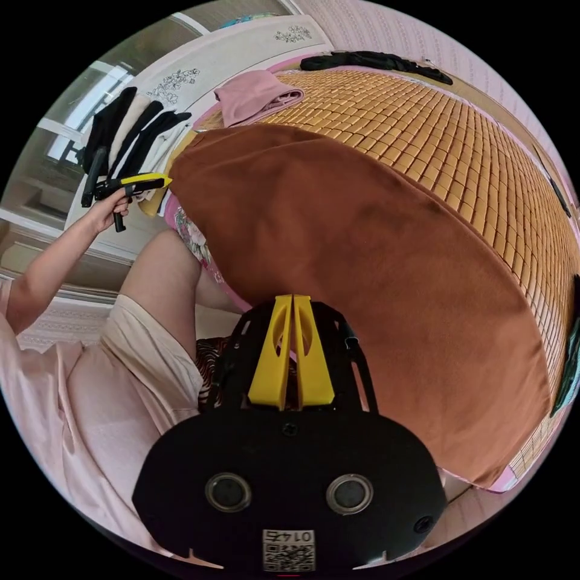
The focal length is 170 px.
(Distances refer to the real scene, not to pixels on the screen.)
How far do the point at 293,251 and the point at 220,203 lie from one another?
15.3cm

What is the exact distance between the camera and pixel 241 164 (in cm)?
22.1

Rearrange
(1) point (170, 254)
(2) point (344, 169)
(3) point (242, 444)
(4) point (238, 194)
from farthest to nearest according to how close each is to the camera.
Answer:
(1) point (170, 254)
(4) point (238, 194)
(2) point (344, 169)
(3) point (242, 444)

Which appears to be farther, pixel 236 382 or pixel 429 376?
pixel 429 376

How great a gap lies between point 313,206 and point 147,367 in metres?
0.321

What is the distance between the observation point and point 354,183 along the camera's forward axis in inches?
6.76

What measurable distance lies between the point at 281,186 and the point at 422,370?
27.4 centimetres

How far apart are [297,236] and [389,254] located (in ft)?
0.343

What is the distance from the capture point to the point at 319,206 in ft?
0.603

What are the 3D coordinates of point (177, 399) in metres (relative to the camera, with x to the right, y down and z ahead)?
(-0.168, 0.154, 0.189)

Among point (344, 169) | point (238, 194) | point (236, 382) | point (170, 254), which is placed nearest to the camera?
point (236, 382)

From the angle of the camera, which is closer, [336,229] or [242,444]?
[242,444]

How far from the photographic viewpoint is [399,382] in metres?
0.144

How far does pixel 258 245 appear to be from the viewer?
0.198m

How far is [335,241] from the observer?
0.596 ft

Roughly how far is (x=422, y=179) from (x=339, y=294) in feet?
0.689

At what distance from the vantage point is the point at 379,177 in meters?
0.163

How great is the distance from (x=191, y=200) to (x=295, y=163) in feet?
0.675

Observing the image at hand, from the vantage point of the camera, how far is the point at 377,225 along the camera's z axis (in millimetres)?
166

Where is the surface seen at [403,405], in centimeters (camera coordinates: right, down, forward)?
(12.4, 12.2, 13.9)

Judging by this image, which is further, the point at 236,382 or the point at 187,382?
the point at 187,382

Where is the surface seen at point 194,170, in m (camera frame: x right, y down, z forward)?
(-0.200, -0.259, 0.261)

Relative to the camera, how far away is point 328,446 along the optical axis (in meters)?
0.038
